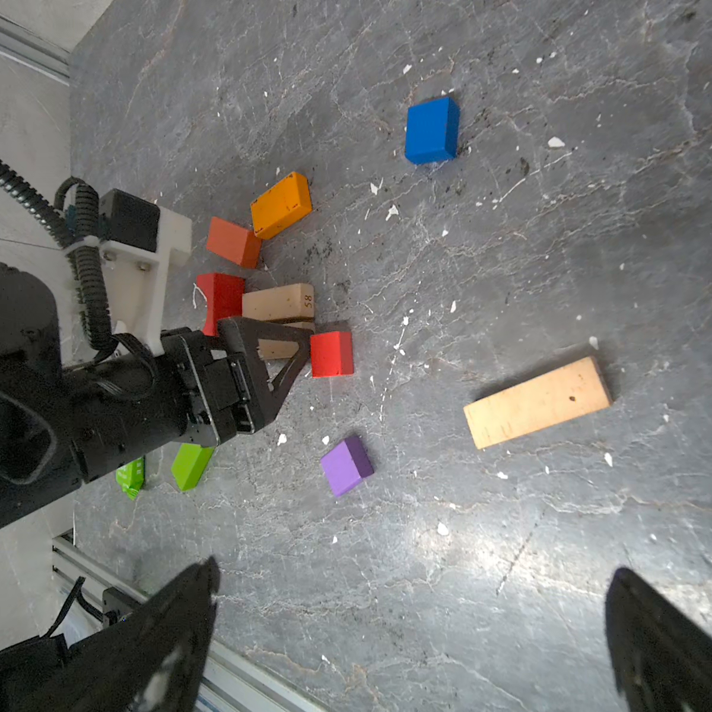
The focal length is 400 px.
Query: To get to the red cube near (330, 347), what vertical direction in the photo does the blue cube near (432, 120) need to move in?
Result: down
Query: Alignment check: must the red cube near (330, 347) move left or right in the picture to be in line with the fixed gripper?
Result: right
Query: In the camera image, which side of the gripper is the blue cube near (432, 120) on: left or right?
Result: right
Query: Would a rightward motion of the gripper carry it away from the purple cube near (346, 463)? Answer yes or no.
Result: yes
Query: In the direction the gripper is pointing, would moving 7.3 cm leave the fingertips short of the purple cube near (346, 463)? Answer yes or no.
Result: yes
Query: Assuming the purple cube near (346, 463) stays put, should the red cube near (330, 347) be carried down or up in the picture to reach it?
Result: down
